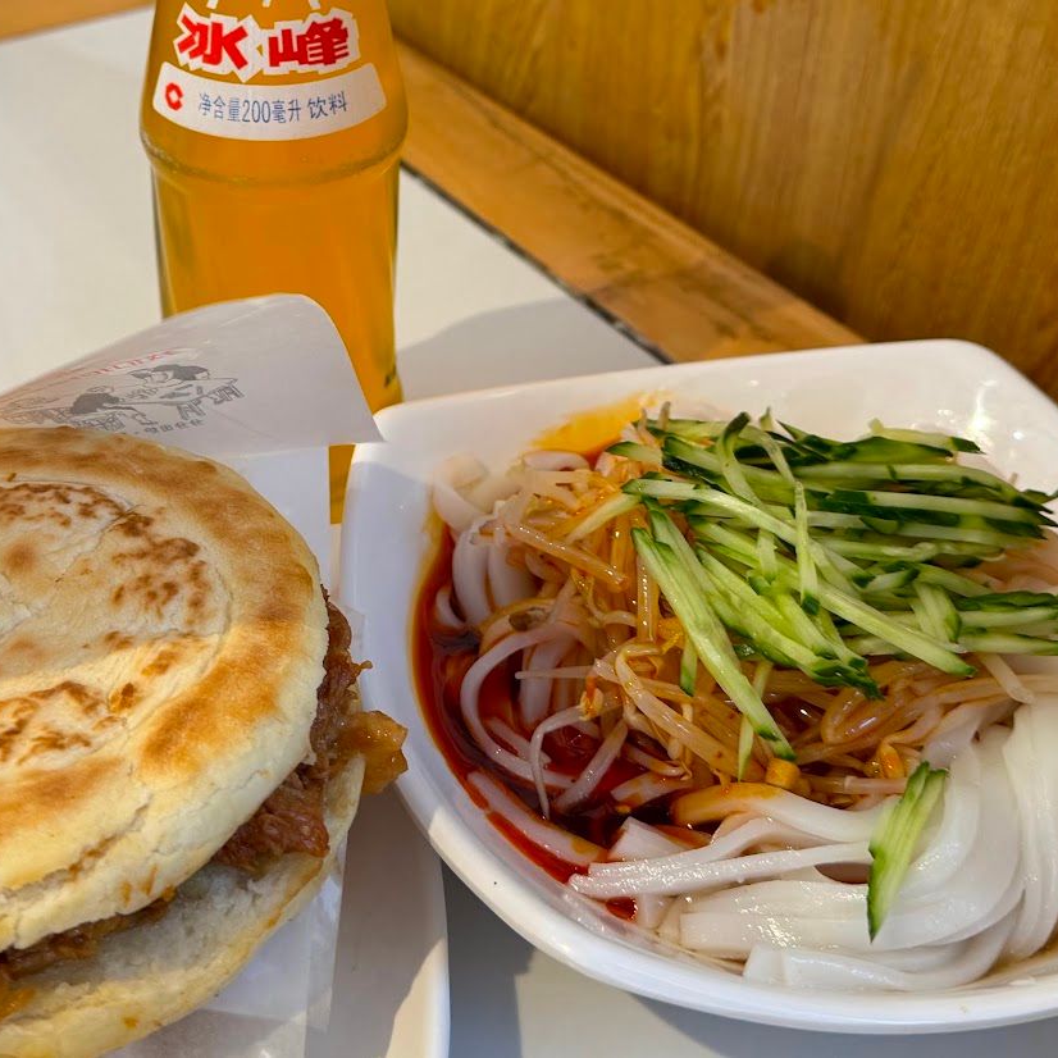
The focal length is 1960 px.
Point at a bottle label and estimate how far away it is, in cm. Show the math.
Pixel: (268, 104)
Opposite edges: (153, 104), (384, 103)
Span in the image = √((384 - 153)² + (104 - 103)²) = 231 px
True span ≈ 4.6 cm
Distance = focal length × true span / span in the image = 1960 × 4.6 / 231 = 39.0 cm
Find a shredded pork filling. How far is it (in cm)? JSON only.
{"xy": [4, 974], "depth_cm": 30.2}
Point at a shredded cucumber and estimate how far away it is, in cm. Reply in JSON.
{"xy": [840, 550], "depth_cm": 36.1}
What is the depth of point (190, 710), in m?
0.31
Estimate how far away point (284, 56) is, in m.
0.38
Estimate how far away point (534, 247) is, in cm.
54.1
